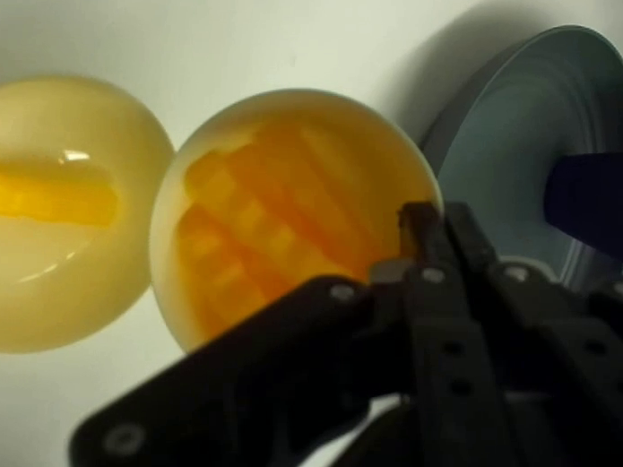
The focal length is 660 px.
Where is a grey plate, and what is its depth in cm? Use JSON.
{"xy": [542, 108], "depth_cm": 42.4}
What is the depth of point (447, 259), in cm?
13.6
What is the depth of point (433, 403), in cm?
8.5
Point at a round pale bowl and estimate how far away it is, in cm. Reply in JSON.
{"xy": [298, 150], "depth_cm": 16.6}
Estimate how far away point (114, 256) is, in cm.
21.0
